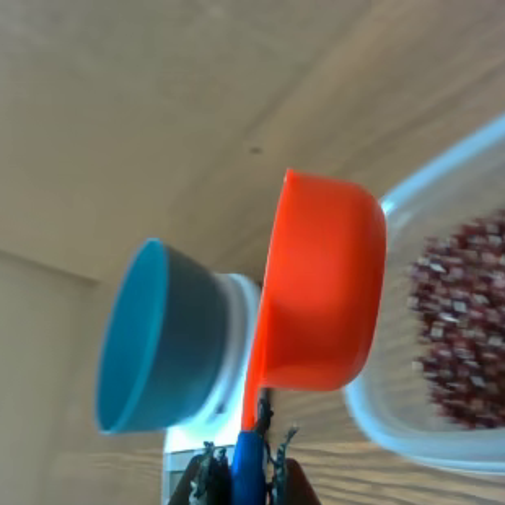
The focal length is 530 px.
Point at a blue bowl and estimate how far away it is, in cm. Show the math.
Position in the image: (166, 324)
Edges: (140, 430), (188, 257)
Span in the image = √((188 − 140)² + (430 − 257)²) = 180 px
Physical span ≈ 13.8 cm
Distance = focal length × physical span / span in the image = 530 × 13.8 / 180 = 40.6 cm
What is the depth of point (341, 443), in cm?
33.3
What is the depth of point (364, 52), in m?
0.451
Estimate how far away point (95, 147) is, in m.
0.720
